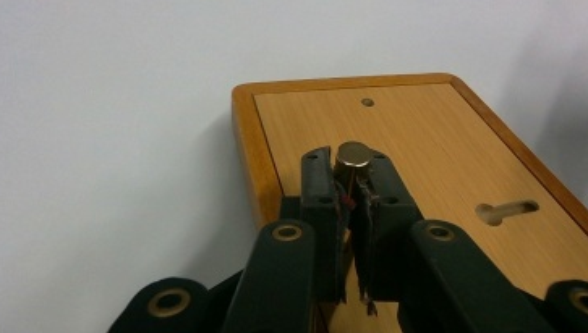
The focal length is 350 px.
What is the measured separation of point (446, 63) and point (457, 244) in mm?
182

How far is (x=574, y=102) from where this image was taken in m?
0.210

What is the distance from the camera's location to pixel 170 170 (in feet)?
0.551

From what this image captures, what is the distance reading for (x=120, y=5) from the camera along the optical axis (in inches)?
8.63

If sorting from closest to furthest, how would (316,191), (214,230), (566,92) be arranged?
1. (316,191)
2. (214,230)
3. (566,92)

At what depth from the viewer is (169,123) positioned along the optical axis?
0.180 metres

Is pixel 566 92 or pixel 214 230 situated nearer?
pixel 214 230

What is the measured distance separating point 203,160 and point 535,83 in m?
0.209

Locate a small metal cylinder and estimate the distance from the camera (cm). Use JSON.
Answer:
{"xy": [353, 157], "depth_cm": 9.6}

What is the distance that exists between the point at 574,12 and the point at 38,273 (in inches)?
14.61

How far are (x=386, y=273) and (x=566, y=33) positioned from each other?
0.879ft

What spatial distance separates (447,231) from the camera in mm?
72

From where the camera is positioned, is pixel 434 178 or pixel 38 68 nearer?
pixel 434 178

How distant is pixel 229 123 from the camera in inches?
7.21

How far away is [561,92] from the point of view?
213 mm

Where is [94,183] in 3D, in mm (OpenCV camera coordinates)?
(-90, 8, 162)

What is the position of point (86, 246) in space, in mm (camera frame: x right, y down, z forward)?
(-86, 33, 148)

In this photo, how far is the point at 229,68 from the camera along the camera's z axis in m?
0.201
